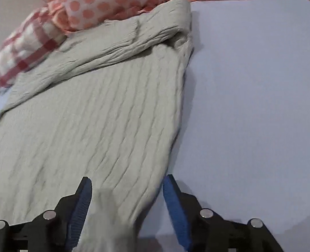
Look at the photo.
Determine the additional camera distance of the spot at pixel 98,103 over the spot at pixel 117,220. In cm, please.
8.8 centimetres
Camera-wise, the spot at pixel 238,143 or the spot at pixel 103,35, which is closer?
the spot at pixel 238,143
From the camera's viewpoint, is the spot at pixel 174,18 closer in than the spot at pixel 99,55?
yes
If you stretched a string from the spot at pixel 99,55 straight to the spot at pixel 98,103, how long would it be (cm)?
8.4 centimetres
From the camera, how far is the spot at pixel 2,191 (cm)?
18.6 centimetres
